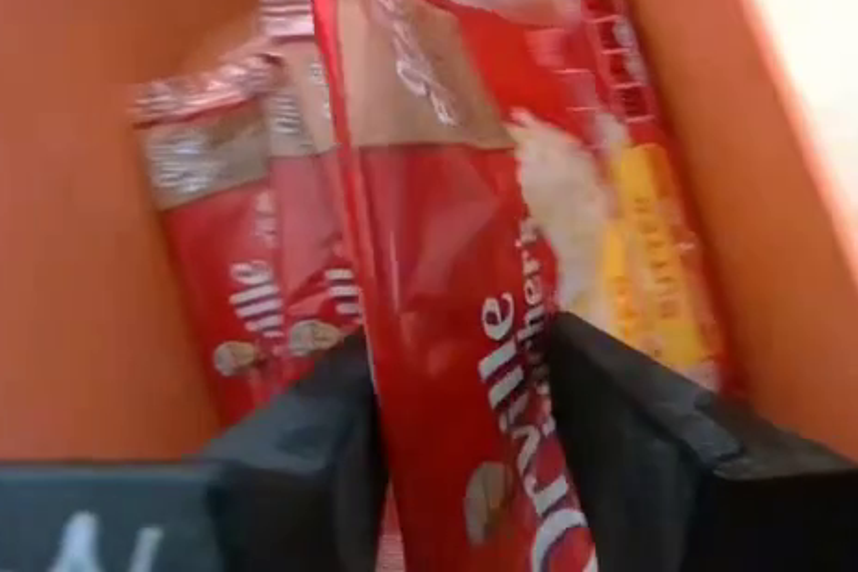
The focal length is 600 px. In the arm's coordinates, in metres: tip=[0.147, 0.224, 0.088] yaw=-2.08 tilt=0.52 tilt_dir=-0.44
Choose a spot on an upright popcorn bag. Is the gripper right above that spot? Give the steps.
Upright popcorn bag: pixel (465, 258)
Where the gripper would land: (478, 348)
Offset right in the image ≈ -0.003 m
Offset up in the image ≈ 0.013 m
Image right, in the arm's axes = (cos(yaw), sin(yaw)) = (cos(-2.08), sin(-2.08)) = (-0.487, -0.873)
Image up, in the arm's axes = (-sin(yaw), cos(yaw)) = (0.873, -0.487)
Move = offset right * image right + offset up * image up = -0.003 * (-0.487, -0.873) + 0.013 * (0.873, -0.487) = (0.013, -0.004) m
Goal = tip + move = (0.147, 0.224) + (0.013, -0.004) = (0.160, 0.220) m
Length of the move = sqrt(0.013^2 + (-0.004)^2) = 0.014 m
Lined up (within 0.02 m)? 0.014 < 0.02, so yes
